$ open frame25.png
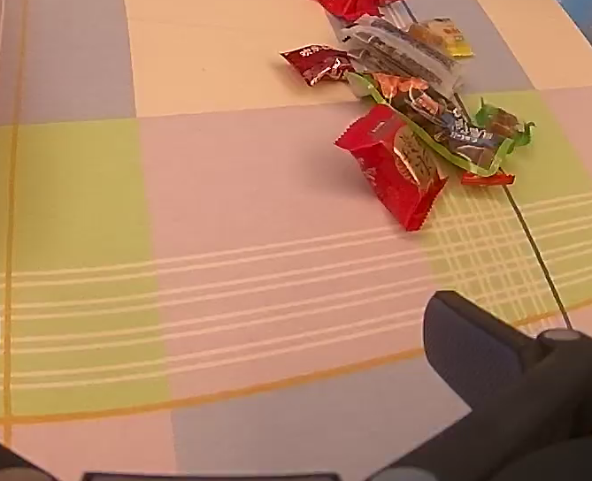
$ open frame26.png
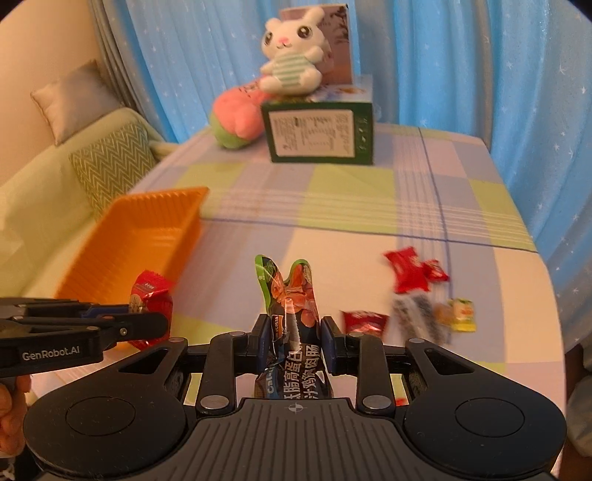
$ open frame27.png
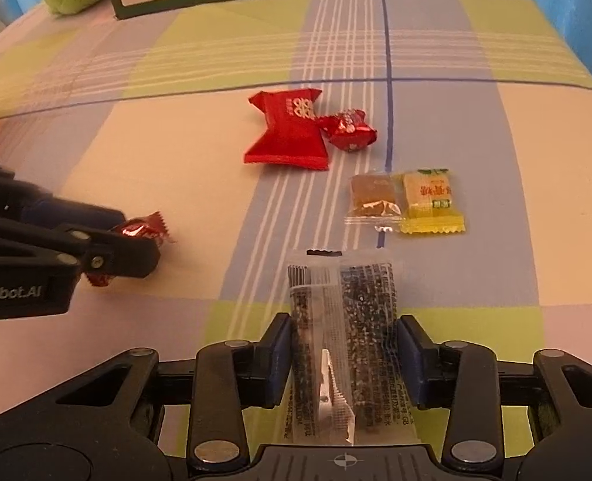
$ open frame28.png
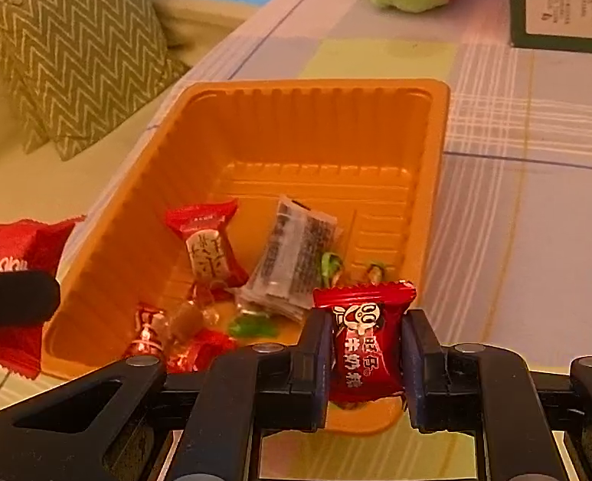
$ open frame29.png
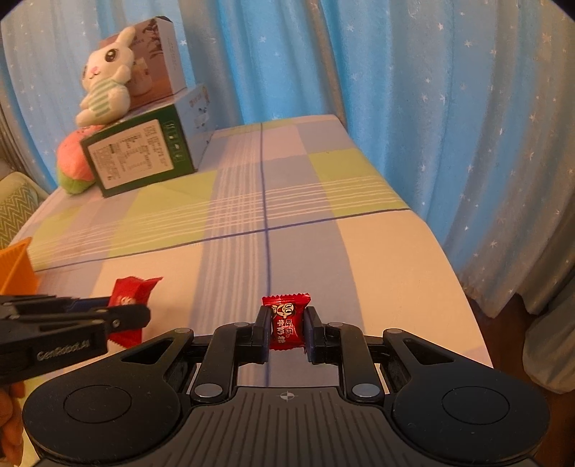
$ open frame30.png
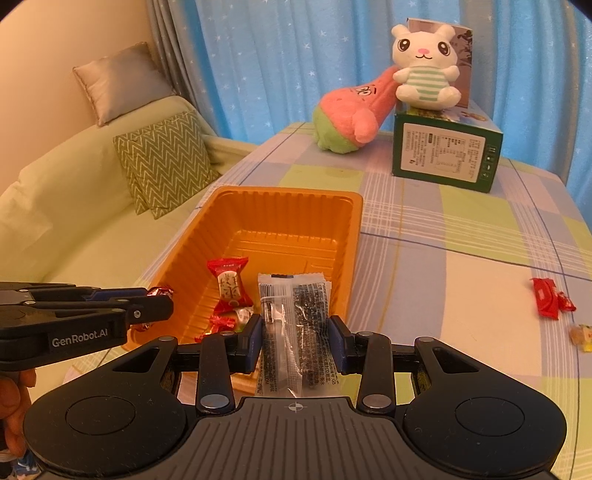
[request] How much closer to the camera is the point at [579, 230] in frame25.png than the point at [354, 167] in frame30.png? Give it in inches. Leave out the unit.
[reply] 4.9
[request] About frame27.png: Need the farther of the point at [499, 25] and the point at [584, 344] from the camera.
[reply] point at [499, 25]
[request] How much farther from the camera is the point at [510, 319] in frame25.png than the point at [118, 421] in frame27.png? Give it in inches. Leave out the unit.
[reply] 11.0
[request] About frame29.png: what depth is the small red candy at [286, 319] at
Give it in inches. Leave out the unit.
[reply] 5.3
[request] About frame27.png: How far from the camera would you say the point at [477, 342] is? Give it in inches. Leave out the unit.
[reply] 6.7
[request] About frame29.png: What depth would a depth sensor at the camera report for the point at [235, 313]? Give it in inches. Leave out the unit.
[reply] 8.7
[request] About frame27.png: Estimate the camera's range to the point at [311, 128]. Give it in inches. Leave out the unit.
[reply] 9.6
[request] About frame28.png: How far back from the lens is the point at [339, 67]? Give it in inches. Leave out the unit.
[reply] 21.8
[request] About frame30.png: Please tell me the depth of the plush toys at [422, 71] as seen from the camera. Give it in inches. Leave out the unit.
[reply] 14.2
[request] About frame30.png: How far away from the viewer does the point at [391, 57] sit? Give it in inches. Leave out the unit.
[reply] 25.0
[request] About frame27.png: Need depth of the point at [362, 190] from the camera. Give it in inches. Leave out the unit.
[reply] 8.5
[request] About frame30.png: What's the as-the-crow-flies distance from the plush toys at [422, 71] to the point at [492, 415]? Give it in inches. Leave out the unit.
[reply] 19.9
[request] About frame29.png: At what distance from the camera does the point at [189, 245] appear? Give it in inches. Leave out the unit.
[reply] 11.4
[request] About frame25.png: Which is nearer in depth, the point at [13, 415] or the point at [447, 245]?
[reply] point at [13, 415]
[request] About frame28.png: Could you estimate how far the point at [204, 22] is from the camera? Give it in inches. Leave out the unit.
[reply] 48.7
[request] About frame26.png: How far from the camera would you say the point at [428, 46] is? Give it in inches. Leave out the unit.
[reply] 19.9
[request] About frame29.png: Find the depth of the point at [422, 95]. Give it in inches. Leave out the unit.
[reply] 19.7
